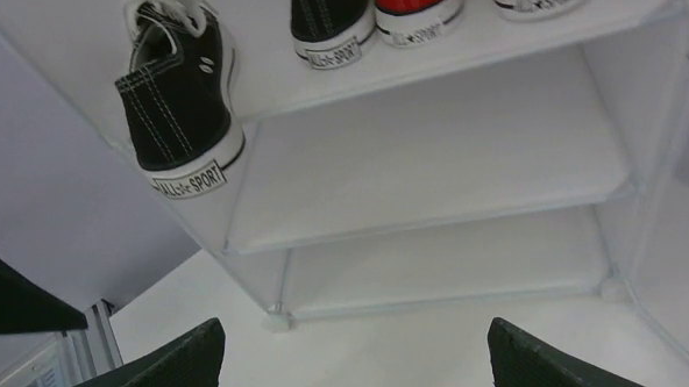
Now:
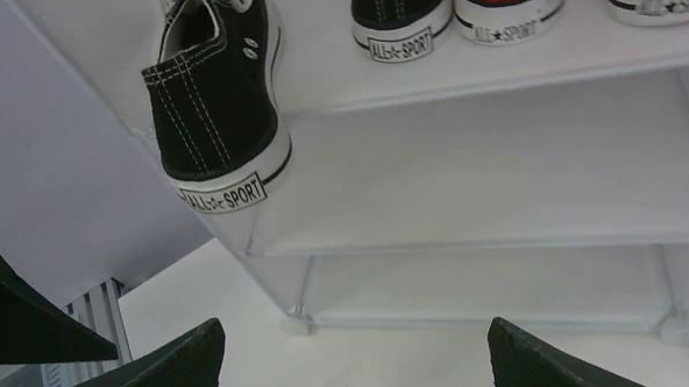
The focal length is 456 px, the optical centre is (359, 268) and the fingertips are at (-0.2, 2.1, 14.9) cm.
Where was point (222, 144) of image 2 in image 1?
[184, 138]
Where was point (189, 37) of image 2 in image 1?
[152, 57]
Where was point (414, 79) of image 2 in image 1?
[348, 80]
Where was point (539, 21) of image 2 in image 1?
[442, 24]
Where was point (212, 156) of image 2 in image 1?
[177, 147]
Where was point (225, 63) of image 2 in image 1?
[184, 77]
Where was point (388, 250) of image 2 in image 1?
[349, 235]
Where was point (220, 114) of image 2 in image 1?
[181, 113]
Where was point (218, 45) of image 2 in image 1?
[175, 60]
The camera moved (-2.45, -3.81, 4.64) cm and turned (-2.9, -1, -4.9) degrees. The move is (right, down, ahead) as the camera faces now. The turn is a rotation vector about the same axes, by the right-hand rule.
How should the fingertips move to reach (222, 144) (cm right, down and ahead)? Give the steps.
Match in image 1: (184, 138)
Lens distortion: small
Without the rotation = (184, 138) rotated by (2.9, 1, 4.9) degrees = (203, 99)
Shift in y = 99 - 144 = -45 px
Pixels from centre = 99 - 268 = -169 px
Depth = (focal length · move down - pixels from centre · move ahead) / shift = (456 · (-3.81) - (-169) · 4.64) / (-45) = (-1737.36 - (-784.16)) / (-45) = -953.2 / (-45) = 21.2 cm
Right of the camera = (x - centre x) · depth / focal length = (222 - 359) · 21.2 / 456 = -6.4 cm
Down from the camera = (y - centre y) · depth / focal length = (144 - 268) · 21.2 / 456 = -5.8 cm
From the fingertips = (right, down, depth) - fingertips = (-6.4, -5.8, 21.2) - (-0.2, 2.1, 14.9) = (-6.2, -7.9, 6.3) cm
Between the fingers? no
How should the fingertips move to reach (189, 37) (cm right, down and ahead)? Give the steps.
Match in image 1: (152, 57)
Lens distortion: small
Without the rotation = (152, 57) rotated by (2.9, 1, 4.9) degrees = (176, 13)
Shift in y = 13 - 37 = -24 px
Pixels from centre = 13 - 268 = -255 px
Depth = (focal length · move down - pixels from centre · move ahead) / shift = (456 · (-3.81) - (-255) · 4.64) / (-24) = (-1737.36 - (-1183.2)) / (-24) = -554.16 / (-24) = 23.1 cm
Right of the camera = (x - centre x) · depth / focal length = (189 - 359) · 23.1 / 456 = -8.6 cm
Down from the camera = (y - centre y) · depth / focal length = (37 - 268) · 23.1 / 456 = -11.7 cm
From the fingertips = (right, down, depth) - fingertips = (-8.6, -11.7, 23.1) - (-0.2, 2.1, 14.9) = (-8.4, -13.8, 8.2) cm
Between the fingers? no
